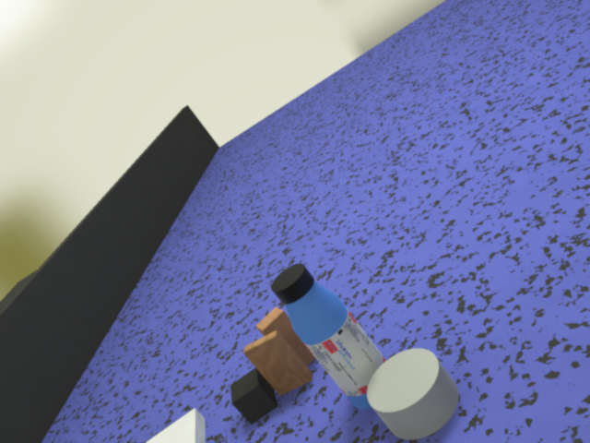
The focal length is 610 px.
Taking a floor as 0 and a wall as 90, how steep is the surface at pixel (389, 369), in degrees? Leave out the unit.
0
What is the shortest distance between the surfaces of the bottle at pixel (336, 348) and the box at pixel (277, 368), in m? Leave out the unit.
0.05
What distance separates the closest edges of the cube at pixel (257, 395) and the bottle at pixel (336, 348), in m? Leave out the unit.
0.08
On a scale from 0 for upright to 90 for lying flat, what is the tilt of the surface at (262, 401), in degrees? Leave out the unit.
0
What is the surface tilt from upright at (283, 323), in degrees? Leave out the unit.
0
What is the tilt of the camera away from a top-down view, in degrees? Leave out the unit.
71
